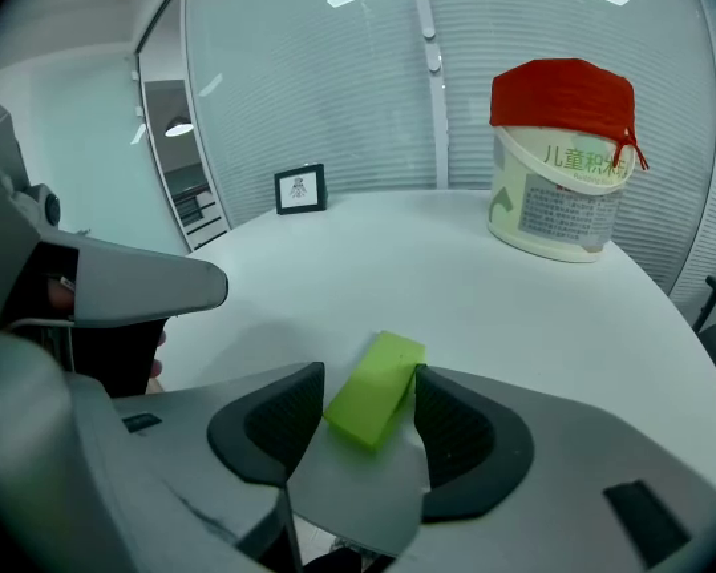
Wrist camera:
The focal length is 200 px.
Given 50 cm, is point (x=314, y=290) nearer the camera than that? Yep
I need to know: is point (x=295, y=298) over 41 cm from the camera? Nope
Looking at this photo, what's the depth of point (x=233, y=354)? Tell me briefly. Roughly 15 cm from the viewpoint.
